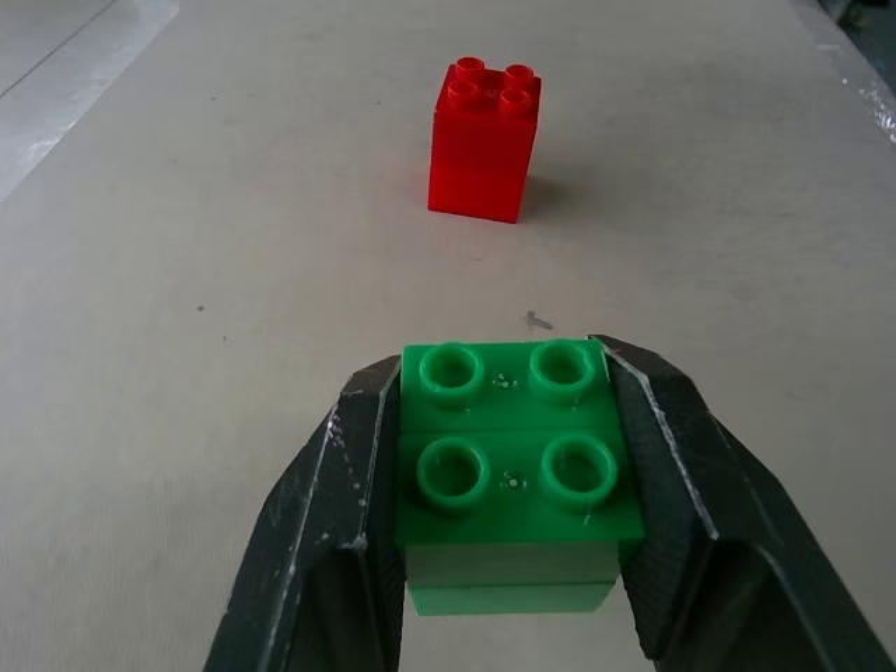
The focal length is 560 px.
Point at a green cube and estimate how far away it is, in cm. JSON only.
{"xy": [521, 511], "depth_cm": 7.2}
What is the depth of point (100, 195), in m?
0.171
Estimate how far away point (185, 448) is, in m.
0.120
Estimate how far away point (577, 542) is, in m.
0.070
